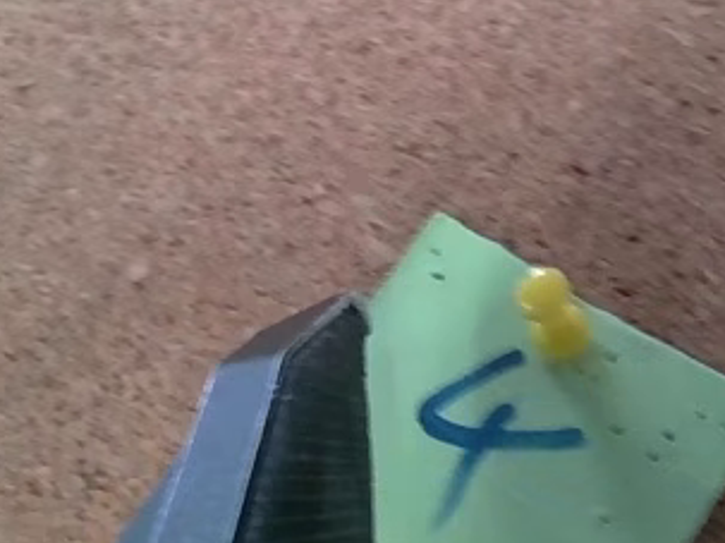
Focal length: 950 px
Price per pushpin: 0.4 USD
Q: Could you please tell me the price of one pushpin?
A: One pushpin costs 0.4 USD.
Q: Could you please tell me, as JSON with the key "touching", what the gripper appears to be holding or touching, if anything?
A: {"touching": "possibly the edge of the green paper note"}
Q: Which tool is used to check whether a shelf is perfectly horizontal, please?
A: A spirit level
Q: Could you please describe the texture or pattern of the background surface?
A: It is brown with a grainy, speckled pattern like cork.
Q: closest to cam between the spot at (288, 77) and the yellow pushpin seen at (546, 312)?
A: the yellow pushpin seen at (546, 312)
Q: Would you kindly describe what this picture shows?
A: A green paper note with a handwritten 4 is pinned to a speckled brown board by a yellow pushpin, with a dark gripper finger beside it.
